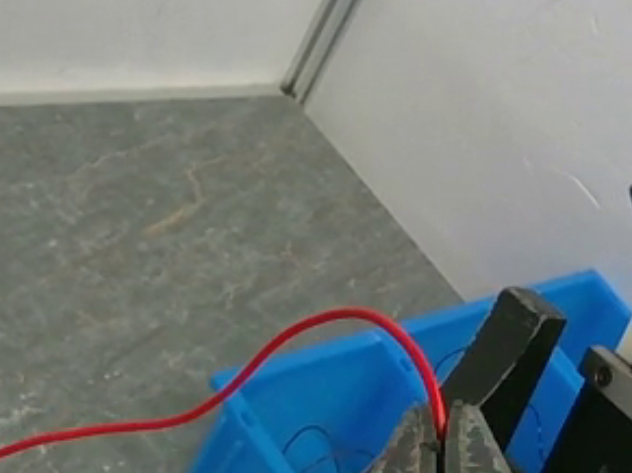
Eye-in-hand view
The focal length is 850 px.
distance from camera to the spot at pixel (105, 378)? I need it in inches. 25.2 in
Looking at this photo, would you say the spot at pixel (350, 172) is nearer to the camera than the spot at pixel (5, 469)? No
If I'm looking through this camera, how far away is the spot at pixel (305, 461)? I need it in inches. 25.2 in
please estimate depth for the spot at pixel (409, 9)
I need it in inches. 37.4 in
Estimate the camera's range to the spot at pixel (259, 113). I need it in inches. 38.6 in
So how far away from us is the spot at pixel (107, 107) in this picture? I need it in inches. 34.4 in
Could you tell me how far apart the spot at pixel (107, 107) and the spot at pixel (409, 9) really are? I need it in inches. 13.1 in
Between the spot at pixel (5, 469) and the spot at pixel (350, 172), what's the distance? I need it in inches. 20.7 in
